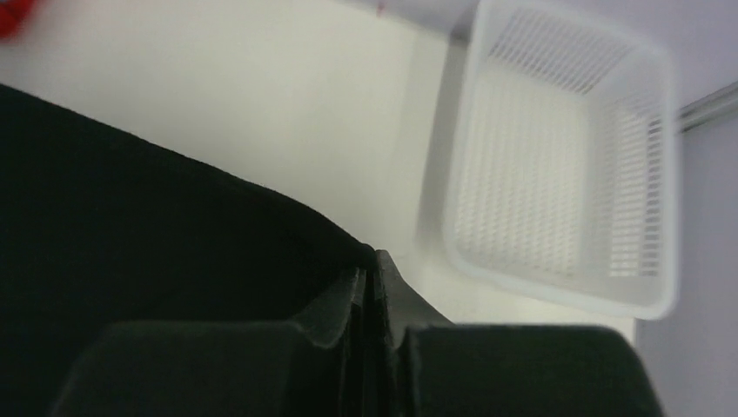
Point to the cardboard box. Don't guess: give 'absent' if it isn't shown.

absent

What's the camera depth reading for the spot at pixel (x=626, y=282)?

44.8 cm.

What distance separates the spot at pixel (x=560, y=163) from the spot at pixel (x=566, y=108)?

8.6 cm.

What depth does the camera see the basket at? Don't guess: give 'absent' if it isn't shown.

51.9 cm.

